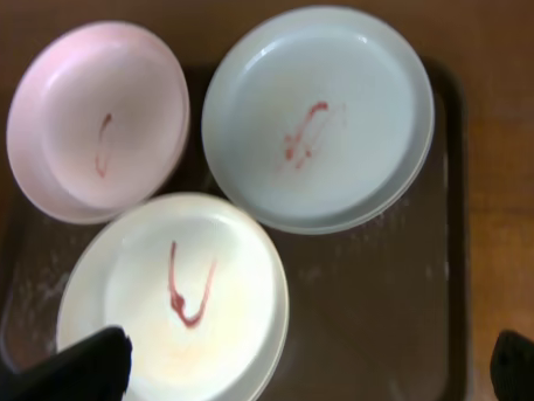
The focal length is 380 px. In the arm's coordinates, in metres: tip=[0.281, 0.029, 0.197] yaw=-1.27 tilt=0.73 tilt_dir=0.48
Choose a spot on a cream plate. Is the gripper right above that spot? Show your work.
Cream plate: pixel (178, 287)
Spot straight below the gripper: (353, 329)
Gap right in the image ~ -0.142 m
Gap up in the image ~ 0.034 m
Image right, in the arm's axes = (cos(yaw), sin(yaw)) = (cos(-1.27), sin(-1.27)) = (0.296, -0.955)
Image up, in the arm's axes = (-sin(yaw), cos(yaw)) = (0.955, 0.296)
Move = gap right * image right + gap up * image up = -0.142 * (0.296, -0.955) + 0.034 * (0.955, 0.296) = (-0.010, 0.146) m
Goal = tip + move = (0.281, 0.029) + (-0.010, 0.146) = (0.271, 0.175) m
Distance to move = sqrt((-0.010)**2 + 0.146**2) = 0.146 m
Lined up (within 0.02 m)? 0.146 >= 0.02, so no
